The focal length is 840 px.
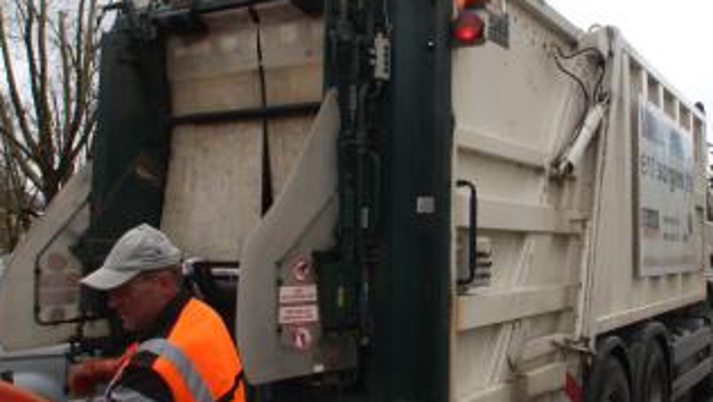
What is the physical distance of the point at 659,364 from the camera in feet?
19.8

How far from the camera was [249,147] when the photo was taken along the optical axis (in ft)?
14.1

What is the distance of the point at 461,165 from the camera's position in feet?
11.7

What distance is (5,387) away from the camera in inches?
99.4

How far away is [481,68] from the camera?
3.77m

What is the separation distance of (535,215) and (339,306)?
133 cm

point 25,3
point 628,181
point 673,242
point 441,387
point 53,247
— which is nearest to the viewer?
point 441,387

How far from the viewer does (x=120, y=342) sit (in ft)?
14.1

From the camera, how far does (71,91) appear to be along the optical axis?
23488 mm

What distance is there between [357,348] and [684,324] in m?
4.86

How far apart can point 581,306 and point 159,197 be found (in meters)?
2.35

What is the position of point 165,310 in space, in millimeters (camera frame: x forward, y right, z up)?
(2563, -568, -330)

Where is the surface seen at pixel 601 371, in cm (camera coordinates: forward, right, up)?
(471, 141, -98)

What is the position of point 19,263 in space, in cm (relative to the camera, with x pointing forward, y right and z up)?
(421, -163, -31)

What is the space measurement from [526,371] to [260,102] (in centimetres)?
186

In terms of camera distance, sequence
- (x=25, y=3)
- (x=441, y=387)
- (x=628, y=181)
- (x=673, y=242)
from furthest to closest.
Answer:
1. (x=25, y=3)
2. (x=673, y=242)
3. (x=628, y=181)
4. (x=441, y=387)

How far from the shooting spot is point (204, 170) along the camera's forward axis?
445 cm

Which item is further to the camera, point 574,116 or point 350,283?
point 574,116

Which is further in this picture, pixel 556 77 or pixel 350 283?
pixel 556 77

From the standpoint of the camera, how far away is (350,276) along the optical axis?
348 cm

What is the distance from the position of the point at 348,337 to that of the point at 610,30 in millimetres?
2811

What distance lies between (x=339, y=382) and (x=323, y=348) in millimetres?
214

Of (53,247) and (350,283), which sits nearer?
(350,283)
